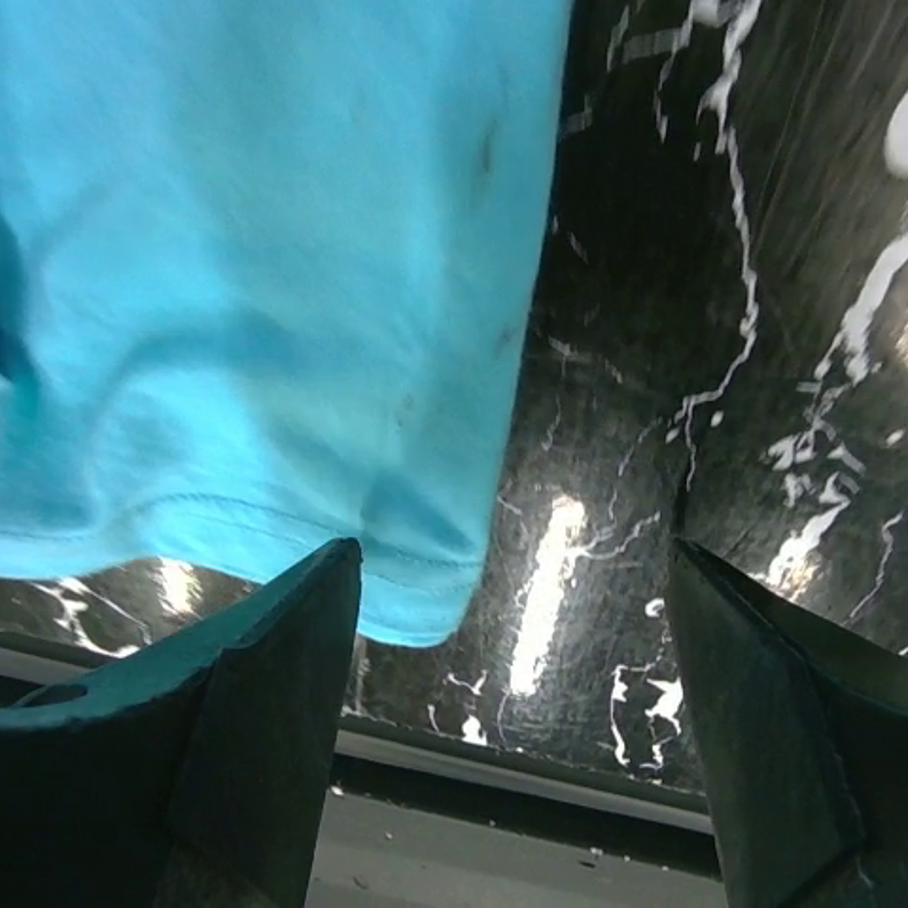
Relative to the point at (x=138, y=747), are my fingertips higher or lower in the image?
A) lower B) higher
B) higher
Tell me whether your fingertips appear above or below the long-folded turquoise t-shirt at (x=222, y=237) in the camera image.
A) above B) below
B) below
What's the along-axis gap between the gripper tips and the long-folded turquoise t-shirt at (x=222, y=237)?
25 mm
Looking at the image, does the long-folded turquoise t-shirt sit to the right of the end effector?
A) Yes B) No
B) No
